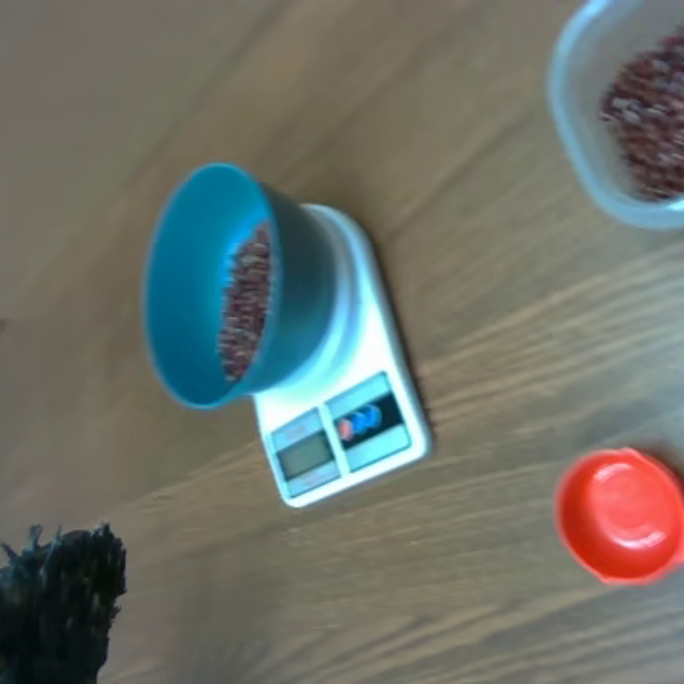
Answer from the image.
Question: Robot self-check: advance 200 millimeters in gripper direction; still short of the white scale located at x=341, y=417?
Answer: yep

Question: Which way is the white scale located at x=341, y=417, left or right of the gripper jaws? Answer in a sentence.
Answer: Relative to the end effector, the white scale located at x=341, y=417 falls on the left.

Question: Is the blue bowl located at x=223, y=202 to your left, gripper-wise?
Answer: yep

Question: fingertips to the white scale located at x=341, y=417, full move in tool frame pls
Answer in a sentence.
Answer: In the end effector's own frame, reaching the white scale located at x=341, y=417 takes a move of 64 millimeters left, 165 millimeters down and 310 millimeters forward.

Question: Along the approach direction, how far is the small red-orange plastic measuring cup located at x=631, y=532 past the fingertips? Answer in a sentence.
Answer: Looking down the gripper's axis, the fingertips are behind the small red-orange plastic measuring cup located at x=631, y=532 by 172 millimeters.

